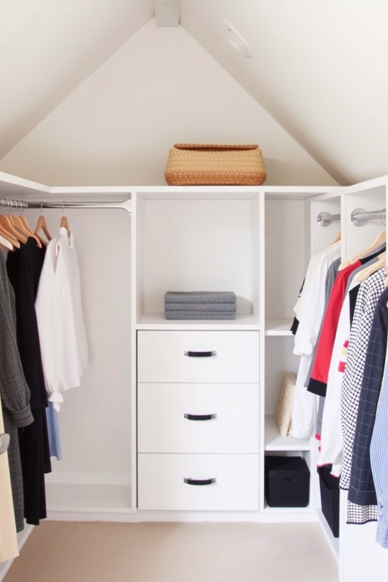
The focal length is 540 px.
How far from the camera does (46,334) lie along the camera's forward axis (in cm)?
224

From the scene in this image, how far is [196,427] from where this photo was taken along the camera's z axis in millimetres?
2601

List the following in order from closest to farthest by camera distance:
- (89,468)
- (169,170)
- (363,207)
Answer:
(363,207) → (169,170) → (89,468)

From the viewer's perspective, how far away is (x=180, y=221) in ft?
9.63

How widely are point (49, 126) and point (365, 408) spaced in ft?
7.34

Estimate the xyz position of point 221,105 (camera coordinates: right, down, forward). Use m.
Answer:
(0.15, -1.01, 2.89)

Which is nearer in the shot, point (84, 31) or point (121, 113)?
point (84, 31)

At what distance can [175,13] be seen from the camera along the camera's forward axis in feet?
8.62

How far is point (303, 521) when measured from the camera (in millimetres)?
2696

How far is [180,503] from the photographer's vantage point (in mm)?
2633

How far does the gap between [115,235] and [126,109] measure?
68cm

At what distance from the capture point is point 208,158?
2531mm

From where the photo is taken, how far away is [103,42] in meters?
2.52

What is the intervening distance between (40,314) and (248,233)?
1241 mm

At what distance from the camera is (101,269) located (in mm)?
2938

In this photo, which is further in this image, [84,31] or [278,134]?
[278,134]

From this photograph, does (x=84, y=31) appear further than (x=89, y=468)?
No

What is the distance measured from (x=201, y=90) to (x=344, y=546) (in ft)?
7.50

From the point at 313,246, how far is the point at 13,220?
1.43 m

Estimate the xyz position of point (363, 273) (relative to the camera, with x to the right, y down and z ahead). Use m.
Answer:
(0.55, -0.06, 1.77)

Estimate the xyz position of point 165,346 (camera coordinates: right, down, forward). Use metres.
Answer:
(-0.14, 0.26, 2.57)

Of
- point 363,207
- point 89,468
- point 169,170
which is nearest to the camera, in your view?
point 363,207

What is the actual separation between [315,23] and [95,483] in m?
2.51
